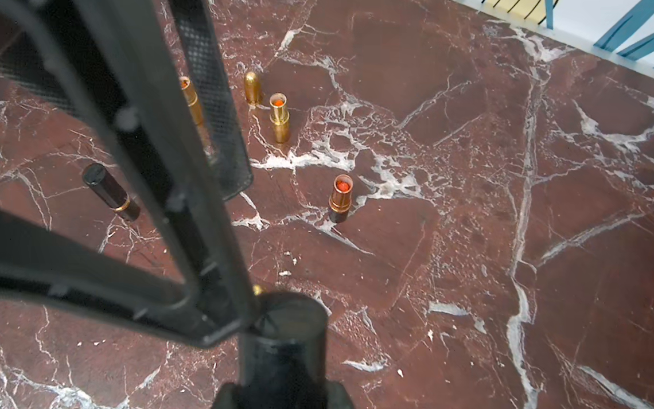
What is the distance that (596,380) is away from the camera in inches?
13.82

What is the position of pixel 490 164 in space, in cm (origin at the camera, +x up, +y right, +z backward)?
(3.9, 16.4, -42.2)

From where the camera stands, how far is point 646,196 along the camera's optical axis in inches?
16.47

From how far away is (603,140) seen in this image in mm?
441

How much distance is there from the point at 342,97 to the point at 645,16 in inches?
13.66

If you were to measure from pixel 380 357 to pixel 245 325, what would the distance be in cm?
28.8

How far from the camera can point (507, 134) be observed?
1.433 ft

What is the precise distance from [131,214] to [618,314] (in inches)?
17.65

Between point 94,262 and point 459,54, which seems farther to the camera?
point 459,54

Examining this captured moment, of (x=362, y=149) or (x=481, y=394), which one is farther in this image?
(x=362, y=149)

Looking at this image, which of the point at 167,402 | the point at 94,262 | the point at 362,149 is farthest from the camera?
the point at 362,149

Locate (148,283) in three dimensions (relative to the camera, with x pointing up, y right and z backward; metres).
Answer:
(-0.014, -0.033, -0.069)

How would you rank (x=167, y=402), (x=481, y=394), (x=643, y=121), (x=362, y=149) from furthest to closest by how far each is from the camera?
(x=643, y=121), (x=362, y=149), (x=481, y=394), (x=167, y=402)

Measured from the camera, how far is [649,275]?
388 millimetres

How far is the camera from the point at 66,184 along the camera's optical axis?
0.381 m

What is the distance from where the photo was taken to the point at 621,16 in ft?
1.580

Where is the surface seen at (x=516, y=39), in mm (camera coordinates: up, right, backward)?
(186, 223, -489)

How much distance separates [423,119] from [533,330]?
214mm

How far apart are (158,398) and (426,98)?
0.388 metres

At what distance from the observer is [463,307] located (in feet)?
1.196

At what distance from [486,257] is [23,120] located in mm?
519

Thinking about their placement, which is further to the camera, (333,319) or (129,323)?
(333,319)

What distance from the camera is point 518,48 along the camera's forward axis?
1.587 ft
